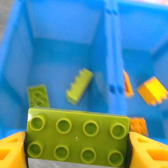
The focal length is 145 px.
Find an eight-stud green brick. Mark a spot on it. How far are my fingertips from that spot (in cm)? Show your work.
Where the fingertips would meet: pixel (76, 141), depth ≈ 9.4 cm
Eight-stud green brick: pixel (77, 128), depth ≈ 8.4 cm
Ahead = object depth - fingertip depth = 8.4 - 9.4 = -1.0 cm
Right of the fingertips ≈ 0.0 cm
Down from the fingertips ≈ -1.1 cm
Straight-line distance = √(ahead² + right² + down²) = √((-1.0)² + 0.0² + (-1.1)²) = 1.5 cm
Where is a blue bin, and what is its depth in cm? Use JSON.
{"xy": [2, 62], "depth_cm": 17.5}
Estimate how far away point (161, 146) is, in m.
0.073
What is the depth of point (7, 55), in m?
0.184
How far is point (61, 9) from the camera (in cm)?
26.0
